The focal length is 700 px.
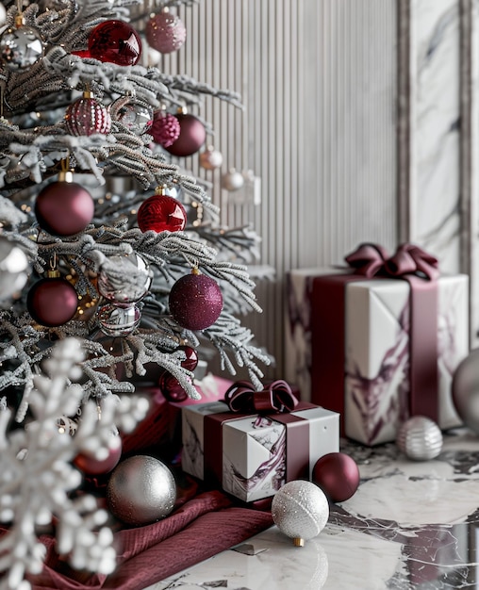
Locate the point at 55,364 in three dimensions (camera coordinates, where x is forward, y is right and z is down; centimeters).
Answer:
(64, -17, 6)

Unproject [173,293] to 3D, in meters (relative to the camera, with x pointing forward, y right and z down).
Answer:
(1.01, -0.10, 0.00)

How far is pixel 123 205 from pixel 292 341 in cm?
57

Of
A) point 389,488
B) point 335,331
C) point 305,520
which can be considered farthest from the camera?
point 335,331

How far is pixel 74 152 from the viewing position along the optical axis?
823mm

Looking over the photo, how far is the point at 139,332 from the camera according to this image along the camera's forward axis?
107 centimetres

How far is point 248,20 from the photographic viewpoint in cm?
163

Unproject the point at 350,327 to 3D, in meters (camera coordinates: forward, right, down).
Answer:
(1.47, 0.23, 0.07)

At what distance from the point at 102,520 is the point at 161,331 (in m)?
0.51

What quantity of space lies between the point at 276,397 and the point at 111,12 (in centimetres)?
67

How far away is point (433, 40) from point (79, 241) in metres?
1.48

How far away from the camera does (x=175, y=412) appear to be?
1.30 m

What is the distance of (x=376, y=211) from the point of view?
1948mm

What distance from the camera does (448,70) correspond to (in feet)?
6.71

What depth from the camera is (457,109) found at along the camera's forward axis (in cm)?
208

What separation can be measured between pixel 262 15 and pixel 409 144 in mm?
570

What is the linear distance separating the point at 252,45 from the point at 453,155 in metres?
0.76

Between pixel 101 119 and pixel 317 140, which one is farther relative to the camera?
pixel 317 140

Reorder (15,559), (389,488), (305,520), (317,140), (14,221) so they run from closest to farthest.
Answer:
(15,559)
(14,221)
(305,520)
(389,488)
(317,140)

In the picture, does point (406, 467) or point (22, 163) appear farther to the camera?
point (406, 467)

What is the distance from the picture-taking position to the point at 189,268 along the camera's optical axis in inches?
47.6

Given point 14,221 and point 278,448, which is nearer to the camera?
point 14,221

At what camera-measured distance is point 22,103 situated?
105 centimetres
